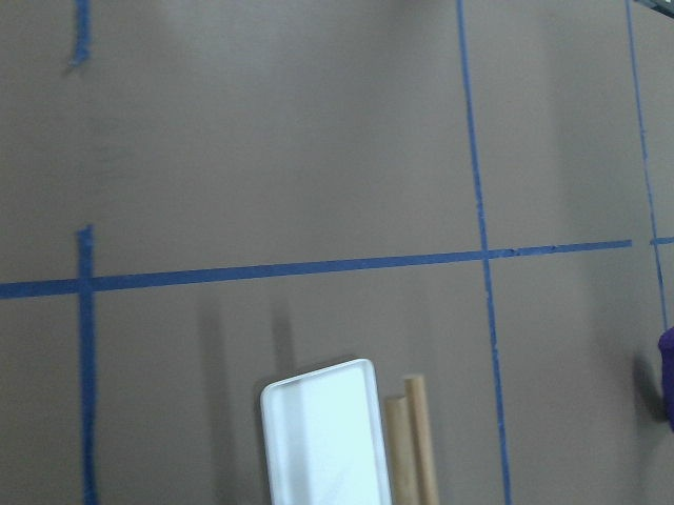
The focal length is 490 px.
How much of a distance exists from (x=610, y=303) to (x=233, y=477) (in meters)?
0.60

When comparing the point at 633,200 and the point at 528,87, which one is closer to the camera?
the point at 528,87

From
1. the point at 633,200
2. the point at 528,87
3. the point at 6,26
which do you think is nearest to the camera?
the point at 6,26

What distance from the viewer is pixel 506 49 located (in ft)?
2.05

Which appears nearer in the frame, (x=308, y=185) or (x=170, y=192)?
(x=170, y=192)

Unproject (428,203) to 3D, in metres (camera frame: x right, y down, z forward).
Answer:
(0.096, -0.055, 0.520)

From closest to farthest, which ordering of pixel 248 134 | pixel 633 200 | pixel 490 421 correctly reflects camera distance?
pixel 248 134, pixel 490 421, pixel 633 200

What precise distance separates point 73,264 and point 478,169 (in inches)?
17.10

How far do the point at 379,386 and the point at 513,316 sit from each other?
0.713ft

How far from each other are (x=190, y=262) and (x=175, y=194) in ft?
0.17

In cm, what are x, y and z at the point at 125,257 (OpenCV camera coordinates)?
(-14.9, 0.1, 34.4)

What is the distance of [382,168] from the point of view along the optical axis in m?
0.49

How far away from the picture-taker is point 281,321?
410 mm

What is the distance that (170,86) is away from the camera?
1.222 feet

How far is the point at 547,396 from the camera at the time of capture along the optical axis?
2.015 ft

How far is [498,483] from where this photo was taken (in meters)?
0.55

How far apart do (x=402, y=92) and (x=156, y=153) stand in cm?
27.0

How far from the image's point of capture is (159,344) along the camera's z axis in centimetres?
35.2

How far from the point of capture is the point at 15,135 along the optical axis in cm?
31.2

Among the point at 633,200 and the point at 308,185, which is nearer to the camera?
the point at 308,185

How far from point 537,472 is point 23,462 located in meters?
0.54

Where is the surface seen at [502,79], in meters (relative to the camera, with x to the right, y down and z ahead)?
(0.207, -0.221, 0.615)

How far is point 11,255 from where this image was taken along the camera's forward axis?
30.5cm
